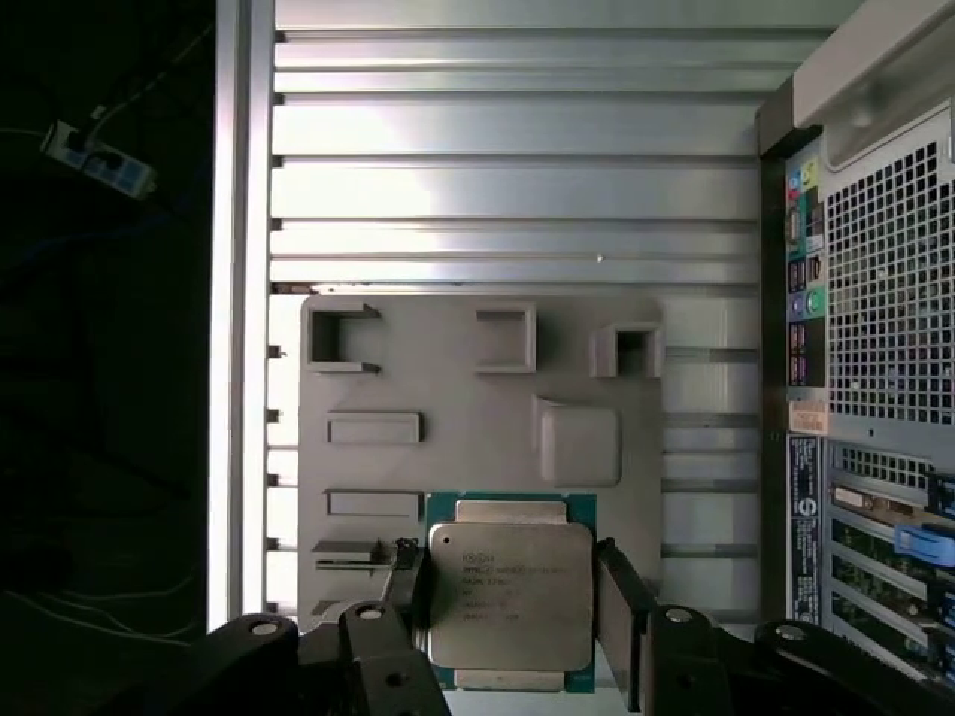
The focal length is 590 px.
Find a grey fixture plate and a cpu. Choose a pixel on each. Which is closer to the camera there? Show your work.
Grey fixture plate: pixel (449, 394), depth ~ 35.6 cm
Cpu: pixel (511, 604), depth ~ 14.9 cm
Comparison: 14.9 < 35.6
Answer: cpu
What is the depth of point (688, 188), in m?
0.359
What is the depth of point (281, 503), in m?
0.366
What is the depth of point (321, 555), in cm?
33.6
